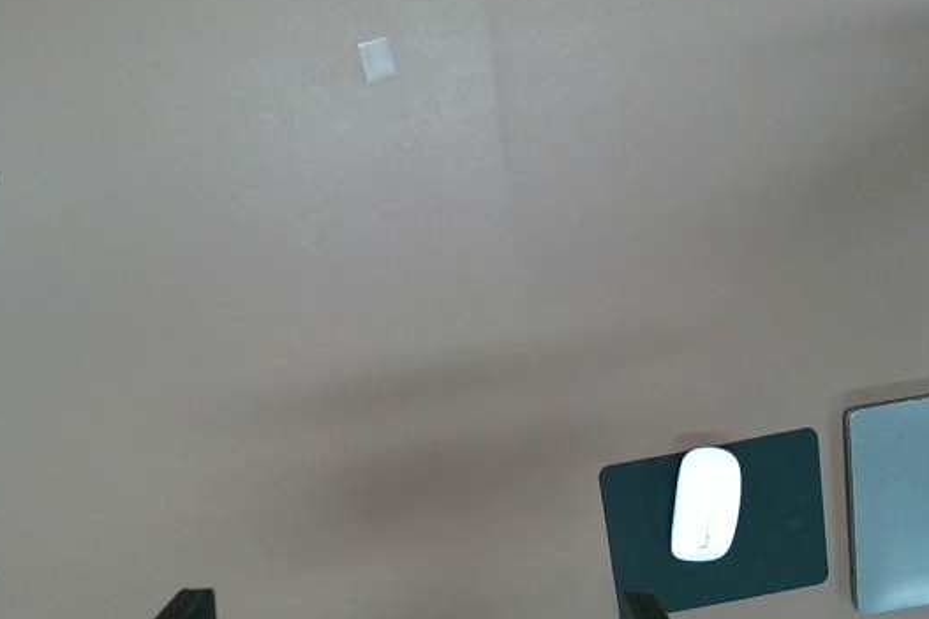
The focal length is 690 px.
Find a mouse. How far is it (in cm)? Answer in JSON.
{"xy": [709, 485], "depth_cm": 62.5}
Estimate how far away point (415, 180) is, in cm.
57.3
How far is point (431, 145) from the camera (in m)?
0.568
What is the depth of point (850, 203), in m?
0.589
